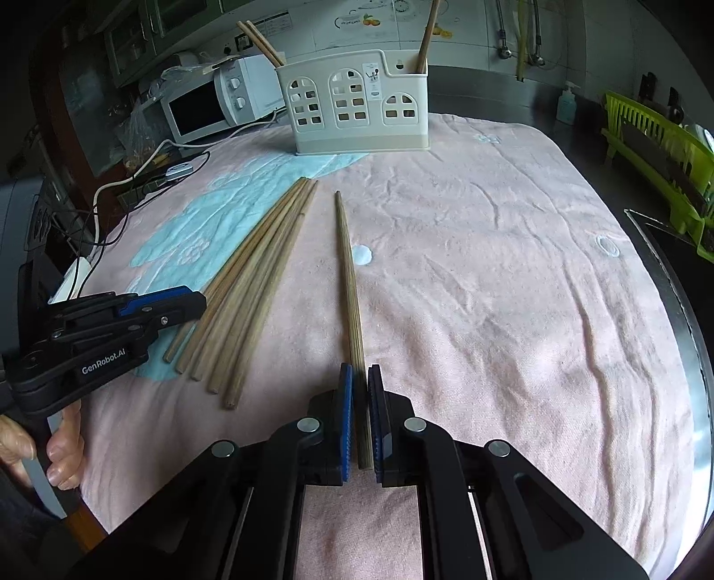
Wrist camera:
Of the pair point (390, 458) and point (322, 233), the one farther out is point (322, 233).
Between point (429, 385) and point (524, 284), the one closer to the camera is point (429, 385).
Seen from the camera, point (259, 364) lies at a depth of 15.0 centimeters.
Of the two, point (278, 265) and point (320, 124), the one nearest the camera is point (278, 265).
